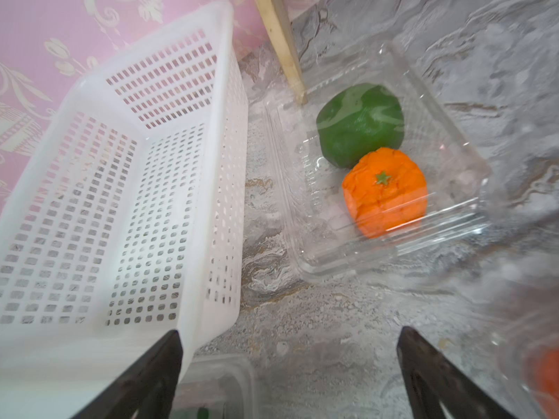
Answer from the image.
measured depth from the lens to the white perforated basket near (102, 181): 33.7 cm
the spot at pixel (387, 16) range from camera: 29.6 cm
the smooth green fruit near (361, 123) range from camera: 18.5 cm
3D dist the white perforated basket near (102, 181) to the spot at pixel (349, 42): 38.1 cm
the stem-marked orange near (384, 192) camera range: 16.5 cm
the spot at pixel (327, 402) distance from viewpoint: 17.2 cm
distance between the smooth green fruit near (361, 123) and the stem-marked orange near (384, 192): 5.8 cm
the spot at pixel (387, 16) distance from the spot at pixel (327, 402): 40.2 cm
